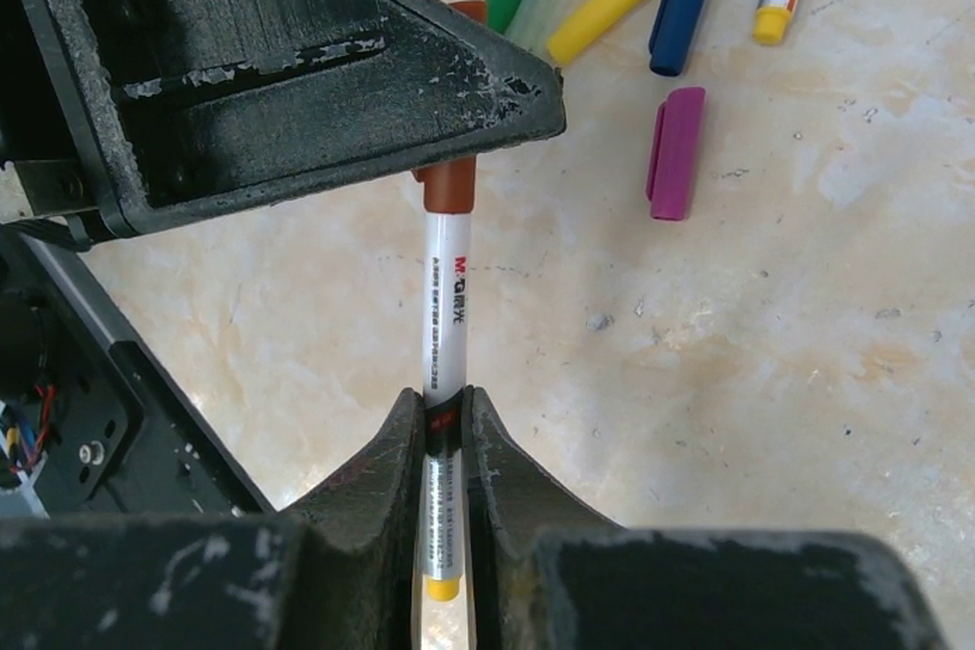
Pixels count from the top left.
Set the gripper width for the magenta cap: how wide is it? 0.6 inches
